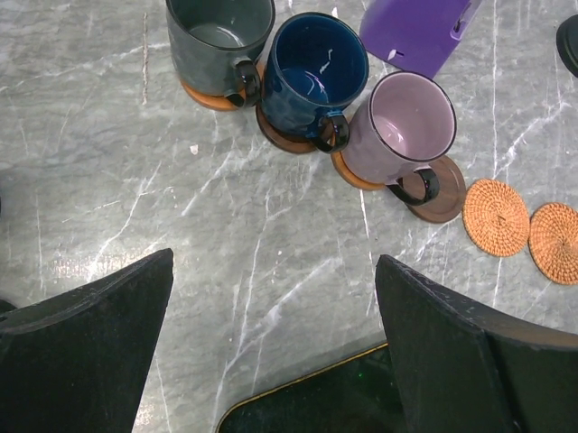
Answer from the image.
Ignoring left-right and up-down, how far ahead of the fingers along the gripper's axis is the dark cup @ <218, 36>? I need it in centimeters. About 30.2 cm
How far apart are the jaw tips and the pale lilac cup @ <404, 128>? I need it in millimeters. About 301 mm
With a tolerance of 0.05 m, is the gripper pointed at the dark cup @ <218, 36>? No
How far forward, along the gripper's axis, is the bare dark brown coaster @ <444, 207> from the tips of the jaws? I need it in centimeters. About 19.4 cm
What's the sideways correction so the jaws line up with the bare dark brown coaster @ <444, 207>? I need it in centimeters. 18.7 cm right
